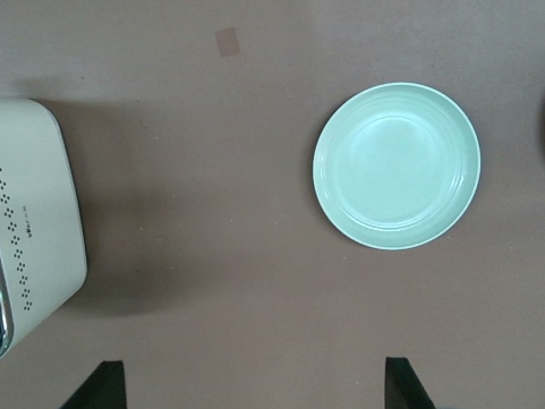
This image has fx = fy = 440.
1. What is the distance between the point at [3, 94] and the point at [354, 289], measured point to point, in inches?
approx. 19.4 inches
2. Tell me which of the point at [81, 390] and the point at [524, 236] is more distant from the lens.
the point at [524, 236]
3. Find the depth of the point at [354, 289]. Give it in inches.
approx. 22.6 inches
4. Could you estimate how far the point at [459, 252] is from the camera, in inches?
approx. 22.0 inches
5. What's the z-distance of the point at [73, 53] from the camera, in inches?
approx. 20.4 inches
